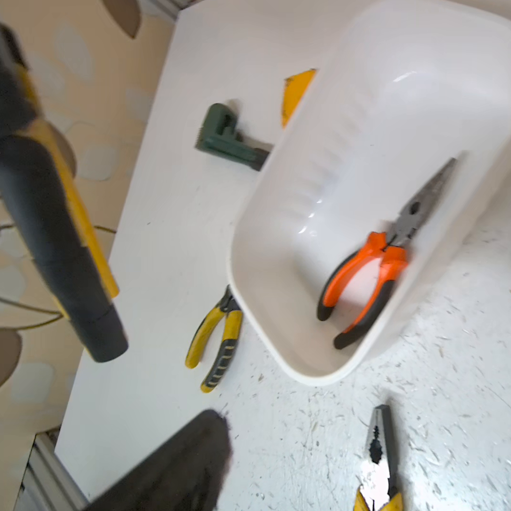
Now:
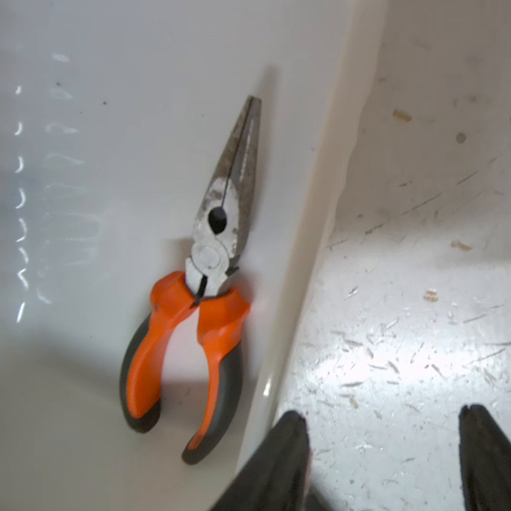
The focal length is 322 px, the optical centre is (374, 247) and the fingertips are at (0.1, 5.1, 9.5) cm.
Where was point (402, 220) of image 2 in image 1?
[509, 239]
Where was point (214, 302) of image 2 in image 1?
[396, 248]
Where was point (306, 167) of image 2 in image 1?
[465, 197]
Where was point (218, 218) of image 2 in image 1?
[414, 208]
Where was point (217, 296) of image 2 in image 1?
[398, 246]
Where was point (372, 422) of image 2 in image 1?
[449, 372]
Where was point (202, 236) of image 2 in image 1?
[403, 214]
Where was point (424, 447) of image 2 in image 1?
[480, 409]
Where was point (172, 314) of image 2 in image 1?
[374, 248]
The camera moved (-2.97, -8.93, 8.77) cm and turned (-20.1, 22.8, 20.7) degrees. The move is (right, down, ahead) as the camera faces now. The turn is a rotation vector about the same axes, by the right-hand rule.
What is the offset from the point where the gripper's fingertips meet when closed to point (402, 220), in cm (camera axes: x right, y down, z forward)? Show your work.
In image 1: (509, 239)
Lens distortion: small
Corrected for the turn = (509, 239) rotated by (20.1, -22.8, -20.7) degrees = (348, 100)
Shift in y = 100 - 220 = -120 px
Pixels from centre = 100 - 247 = -147 px
Depth = (focal length * move down - pixels from centre * move ahead) / shift = (322 * (-8.93) - (-147) * 8.77) / (-120) = (-2875.46 - (-1289.19)) / (-120) = -1586.27 / (-120) = 13.2 cm
Right of the camera = (x - centre x) * depth / focal length = (402 - 374) * 13.2 / 322 = 1.1 cm
Down from the camera = (y - centre y) * depth / focal length = (220 - 247) * 13.2 / 322 = -1.1 cm
From the fingertips = (right, down, depth) - fingertips = (1.1, -1.1, 13.2) - (0.1, 5.1, 9.5) = (1.0, -6.2, 3.7) cm
Would the fingertips close on that exact spot? no
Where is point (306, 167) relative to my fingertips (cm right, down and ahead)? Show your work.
In image 1: (465, 197)
Lens distortion: small
Corrected for the turn = (465, 197) rotated by (20.1, -22.8, -20.7) degrees = (290, 63)
Shift in y = 63 - 167 = -104 px
Pixels from centre = 63 - 247 = -184 px
Depth = (focal length * move down - pixels from centre * move ahead) / shift = (322 * (-8.93) - (-184) * 8.77) / (-104) = (-2875.46 - (-1613.68)) / (-104) = -1261.78 / (-104) = 12.1 cm
Right of the camera ≈ -2.6 cm
Down from the camera ≈ -2.8 cm
From the fingertips = (right, down, depth) - fingertips = (-2.6, -2.8, 12.1) - (0.1, 5.1, 9.5) = (-2.7, -7.9, 2.6) cm
Would the fingertips close on that exact spot? no
